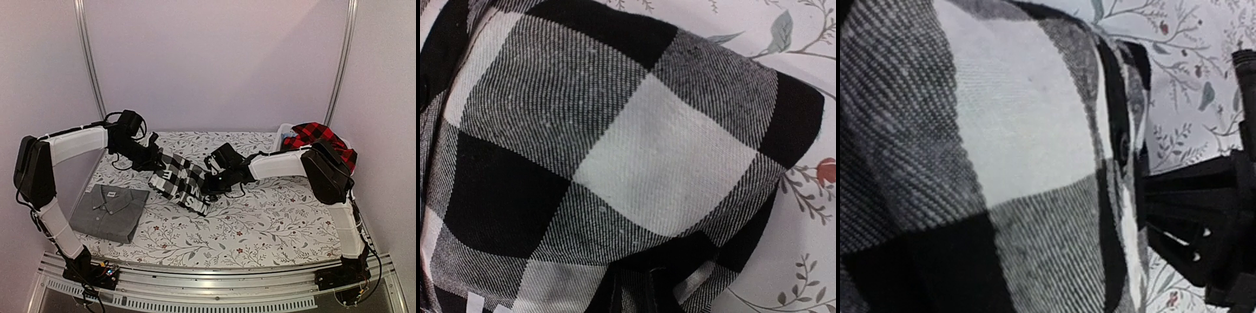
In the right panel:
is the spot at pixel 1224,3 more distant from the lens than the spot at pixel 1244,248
Yes.
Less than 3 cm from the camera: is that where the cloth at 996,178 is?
No.
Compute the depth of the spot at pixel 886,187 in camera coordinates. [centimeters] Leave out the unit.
5.4
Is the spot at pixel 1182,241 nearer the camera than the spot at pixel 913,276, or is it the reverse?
spot at pixel 913,276
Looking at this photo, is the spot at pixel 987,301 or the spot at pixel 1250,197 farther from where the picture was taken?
spot at pixel 1250,197
